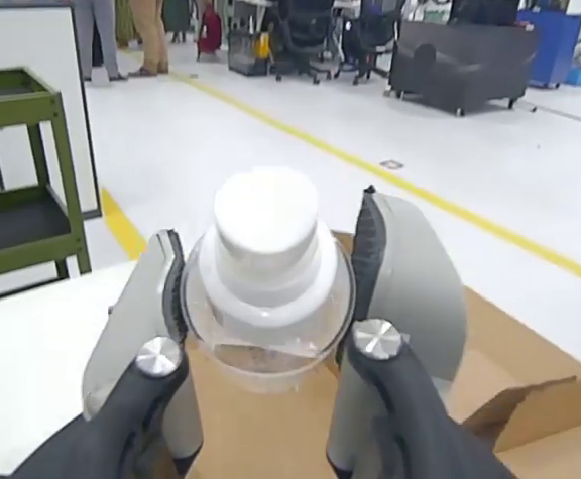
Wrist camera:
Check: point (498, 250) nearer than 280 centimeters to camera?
Yes
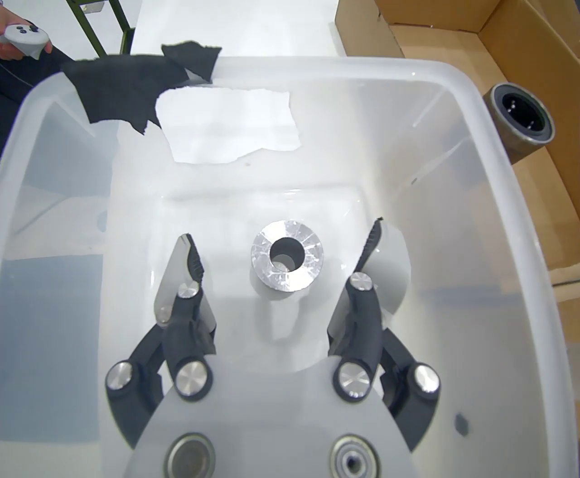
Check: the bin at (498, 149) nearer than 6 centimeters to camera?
No
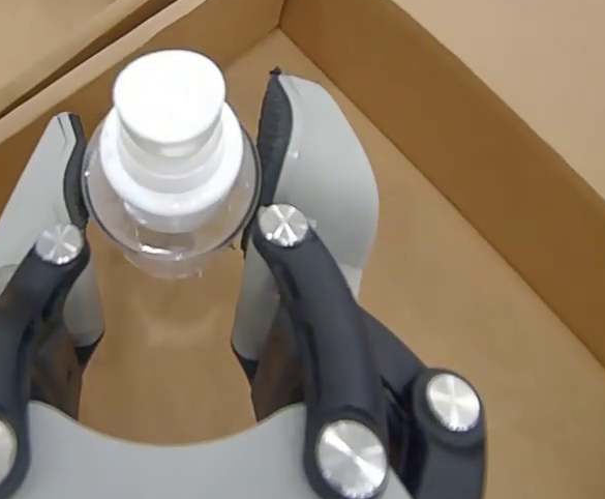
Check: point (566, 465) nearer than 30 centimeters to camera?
Yes
